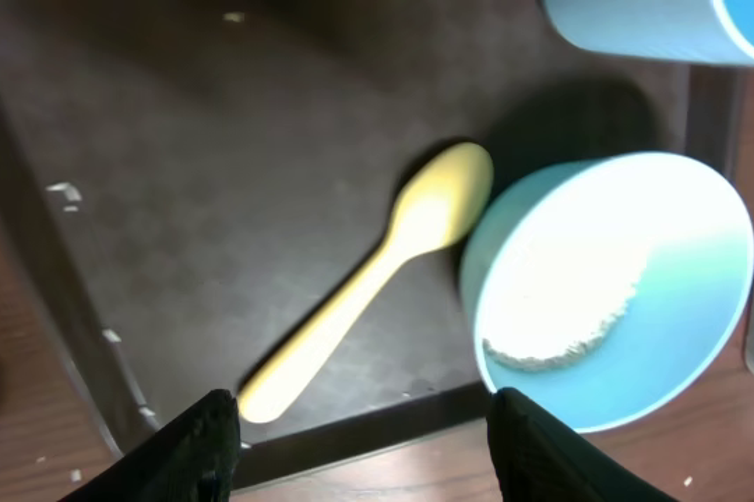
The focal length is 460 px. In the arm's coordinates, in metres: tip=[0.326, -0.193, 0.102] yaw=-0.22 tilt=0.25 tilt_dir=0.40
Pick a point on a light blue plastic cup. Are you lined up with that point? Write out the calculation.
Light blue plastic cup: pixel (665, 193)
Spot straight below the gripper: (307, 255)
Offset right in the image ≈ 0.138 m
Offset up in the image ≈ 0.030 m
Image right, in the arm's axes = (cos(yaw), sin(yaw)) = (cos(-0.22), sin(-0.22)) = (0.976, -0.218)
Image up, in the arm's axes = (-sin(yaw), cos(yaw)) = (0.218, 0.976)
Move = offset right × image right + offset up × image up = 0.138 × (0.976, -0.218) + 0.030 × (0.218, 0.976) = (0.141, -0.001) m
New position = tip + move = (0.326, -0.193) + (0.141, -0.001) = (0.467, -0.194) m
Length of the move = √(0.141² + (-0.001)²) = 0.141 m
Lined up (within 0.02 m)? 0.141 ≥ 0.02, so no
